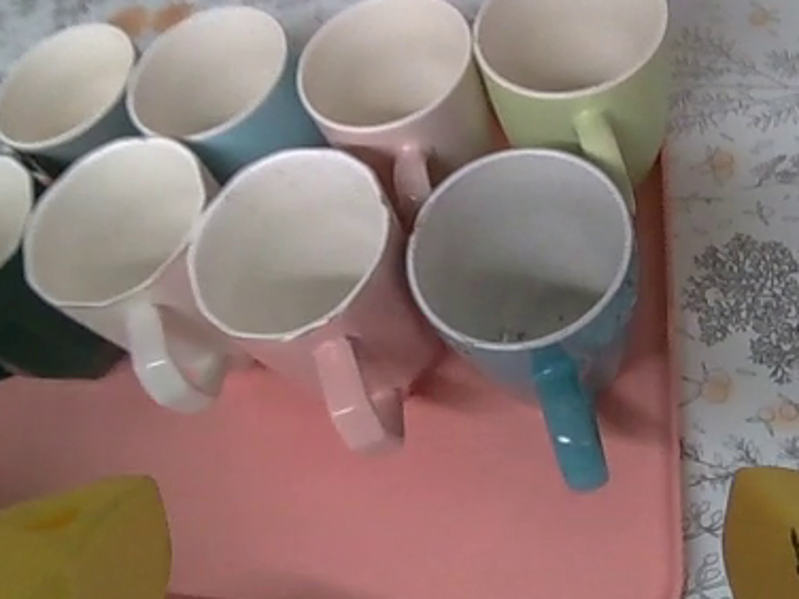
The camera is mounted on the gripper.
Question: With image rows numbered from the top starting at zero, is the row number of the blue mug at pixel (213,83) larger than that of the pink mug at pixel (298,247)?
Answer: no

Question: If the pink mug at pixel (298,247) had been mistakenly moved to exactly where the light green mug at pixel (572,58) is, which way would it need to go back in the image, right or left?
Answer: left

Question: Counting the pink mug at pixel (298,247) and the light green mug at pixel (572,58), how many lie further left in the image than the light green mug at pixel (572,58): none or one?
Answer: one

